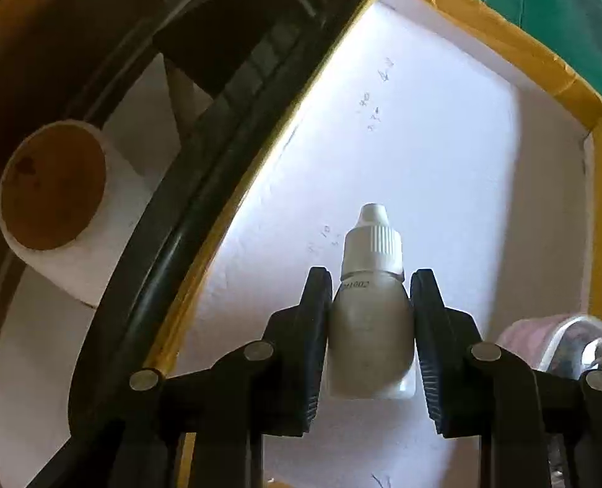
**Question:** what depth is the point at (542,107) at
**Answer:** The depth is 24.4 cm.

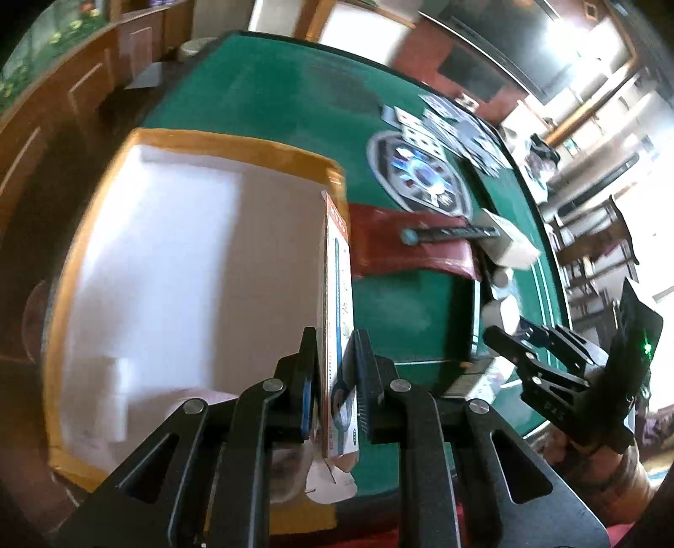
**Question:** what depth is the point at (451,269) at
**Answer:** The depth is 25.2 cm.

